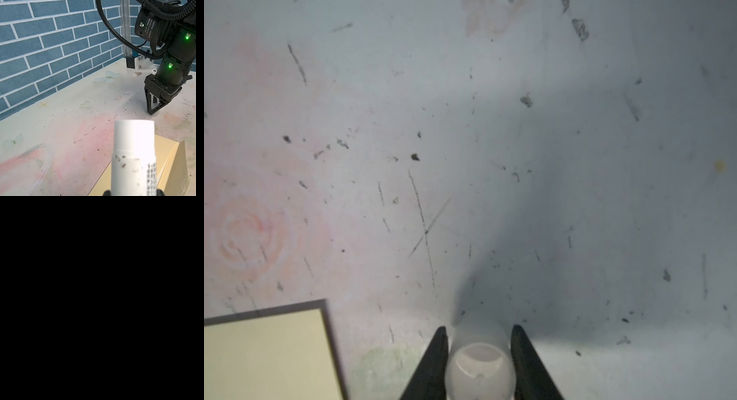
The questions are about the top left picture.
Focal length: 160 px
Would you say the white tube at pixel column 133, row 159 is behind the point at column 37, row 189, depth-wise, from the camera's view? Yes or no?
no

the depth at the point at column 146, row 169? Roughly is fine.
From the viewpoint of this photo, the point at column 146, row 169 is 73 mm away.

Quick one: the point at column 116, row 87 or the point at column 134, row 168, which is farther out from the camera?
Checking the point at column 134, row 168 against the point at column 116, row 87, the farther from the camera turns out to be the point at column 116, row 87.

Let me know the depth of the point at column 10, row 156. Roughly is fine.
The point at column 10, row 156 has a depth from the camera of 383 mm.

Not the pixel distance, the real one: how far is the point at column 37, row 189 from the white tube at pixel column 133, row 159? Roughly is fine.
Between the point at column 37, row 189 and the white tube at pixel column 133, row 159, the distance is 286 mm.

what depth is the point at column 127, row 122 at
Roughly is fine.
Seen from the camera, the point at column 127, row 122 lies at a depth of 80 mm.

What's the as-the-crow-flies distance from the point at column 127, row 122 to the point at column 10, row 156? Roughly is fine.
From the point at column 127, row 122 to the point at column 10, row 156 it is 378 mm.

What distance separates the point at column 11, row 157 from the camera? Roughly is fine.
From the lens, the point at column 11, row 157 is about 382 mm away.

